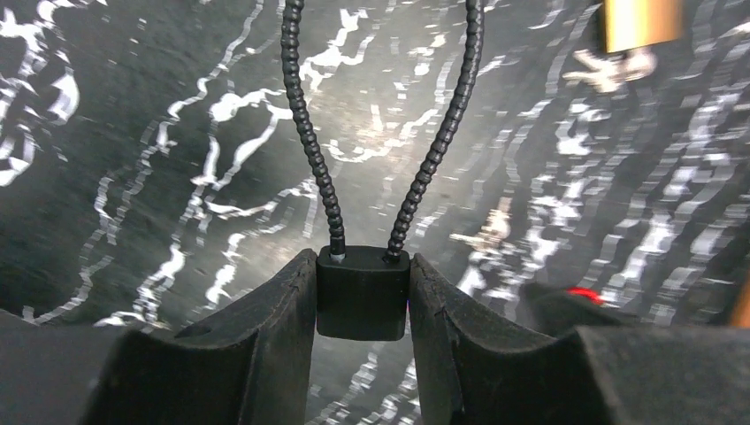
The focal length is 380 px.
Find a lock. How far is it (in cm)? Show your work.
Position in the image: (363, 282)
Endpoints: (363, 246), (363, 340)
Apparent span = 340 - 246 = 94 px
Actual span ~ 3.5 cm
Distance from the camera = focal length * actual span / apparent span = 380 * 3.5 / 94 = 14.1 cm
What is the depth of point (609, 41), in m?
0.28
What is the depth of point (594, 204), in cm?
31.6
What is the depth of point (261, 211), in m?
0.26
